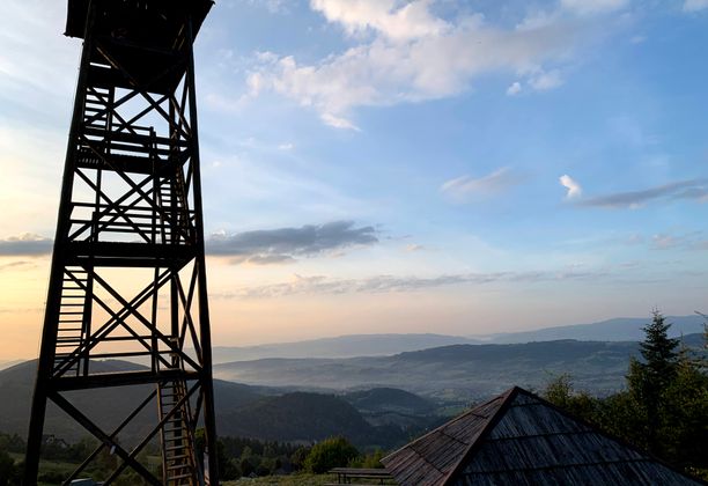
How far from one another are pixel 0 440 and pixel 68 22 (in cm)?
6141

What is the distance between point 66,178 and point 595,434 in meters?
14.7

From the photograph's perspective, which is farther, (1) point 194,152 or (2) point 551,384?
(2) point 551,384

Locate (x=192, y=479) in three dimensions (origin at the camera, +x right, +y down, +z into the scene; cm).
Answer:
(-447, 655, 1259)

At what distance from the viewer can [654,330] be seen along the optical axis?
43594 millimetres

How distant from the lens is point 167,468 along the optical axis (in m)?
12.7

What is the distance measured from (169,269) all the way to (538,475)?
33.9 ft

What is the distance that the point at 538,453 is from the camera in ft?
36.6

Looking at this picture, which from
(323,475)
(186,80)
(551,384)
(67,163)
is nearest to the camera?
(67,163)

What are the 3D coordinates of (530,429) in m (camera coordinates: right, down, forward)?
(4.56, 4.83, 11.75)

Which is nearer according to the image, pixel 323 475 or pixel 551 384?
pixel 323 475

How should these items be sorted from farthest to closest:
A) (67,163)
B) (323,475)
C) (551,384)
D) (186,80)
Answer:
1. (551,384)
2. (323,475)
3. (186,80)
4. (67,163)

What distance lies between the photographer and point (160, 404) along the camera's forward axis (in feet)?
45.9

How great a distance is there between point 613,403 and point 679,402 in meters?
5.35

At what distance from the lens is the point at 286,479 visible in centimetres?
3306

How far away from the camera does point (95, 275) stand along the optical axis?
35.0 ft

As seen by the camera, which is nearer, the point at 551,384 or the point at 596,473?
the point at 596,473

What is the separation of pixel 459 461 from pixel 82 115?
40.5ft

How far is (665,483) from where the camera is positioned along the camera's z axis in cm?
1098

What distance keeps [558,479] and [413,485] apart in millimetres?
3443

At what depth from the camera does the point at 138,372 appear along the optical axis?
1046cm

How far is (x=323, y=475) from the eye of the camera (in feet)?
112

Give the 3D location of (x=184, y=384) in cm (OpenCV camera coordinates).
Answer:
(-511, 427, 1370)
